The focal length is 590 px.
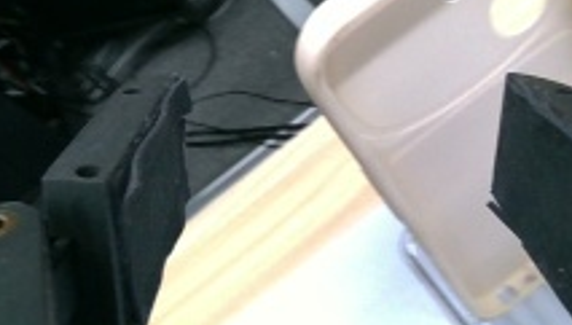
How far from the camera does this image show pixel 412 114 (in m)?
0.165

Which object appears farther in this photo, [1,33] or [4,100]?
[1,33]

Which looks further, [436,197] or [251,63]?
[251,63]

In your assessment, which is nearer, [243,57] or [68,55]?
[243,57]

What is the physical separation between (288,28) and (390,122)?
1.321 metres

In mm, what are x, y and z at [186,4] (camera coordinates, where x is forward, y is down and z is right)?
(1572, -433, -269)

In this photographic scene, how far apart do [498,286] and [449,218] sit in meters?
0.065

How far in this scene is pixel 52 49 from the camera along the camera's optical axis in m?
1.687

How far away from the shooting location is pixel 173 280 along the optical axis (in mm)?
364

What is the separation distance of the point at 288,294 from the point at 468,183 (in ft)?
0.444

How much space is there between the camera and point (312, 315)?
0.286 m

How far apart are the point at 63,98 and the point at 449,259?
60.74 inches

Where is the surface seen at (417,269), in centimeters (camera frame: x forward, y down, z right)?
(27.2, 4.9, 6.1)

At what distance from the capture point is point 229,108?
1387 mm

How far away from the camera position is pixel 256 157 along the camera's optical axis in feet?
4.178

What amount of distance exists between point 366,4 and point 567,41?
0.254ft

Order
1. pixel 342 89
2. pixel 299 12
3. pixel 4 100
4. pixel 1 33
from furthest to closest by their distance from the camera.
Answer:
1. pixel 1 33
2. pixel 299 12
3. pixel 4 100
4. pixel 342 89

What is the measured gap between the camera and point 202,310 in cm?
34.1

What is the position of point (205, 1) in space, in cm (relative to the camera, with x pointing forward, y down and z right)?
(168.3, -47.2, -23.4)

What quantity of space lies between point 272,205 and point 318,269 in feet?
0.228

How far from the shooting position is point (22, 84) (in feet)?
5.028

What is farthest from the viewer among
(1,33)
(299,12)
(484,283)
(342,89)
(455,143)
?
(1,33)

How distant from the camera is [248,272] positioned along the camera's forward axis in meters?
0.337
